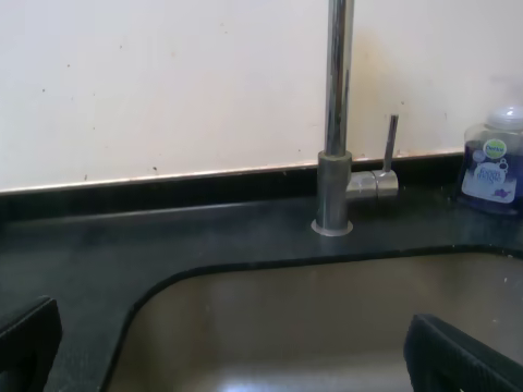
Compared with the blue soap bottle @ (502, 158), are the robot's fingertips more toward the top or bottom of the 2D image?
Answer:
Bottom.
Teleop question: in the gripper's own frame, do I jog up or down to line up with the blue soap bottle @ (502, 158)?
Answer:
Down.
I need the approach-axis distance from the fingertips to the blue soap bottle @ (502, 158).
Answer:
31.9 cm.
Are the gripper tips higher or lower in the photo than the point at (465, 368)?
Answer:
Higher.
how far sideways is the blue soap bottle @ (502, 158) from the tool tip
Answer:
30.6 cm right.
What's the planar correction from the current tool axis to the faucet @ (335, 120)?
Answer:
10.1 cm right, 2.7 cm down.
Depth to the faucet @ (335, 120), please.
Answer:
37.3 cm.
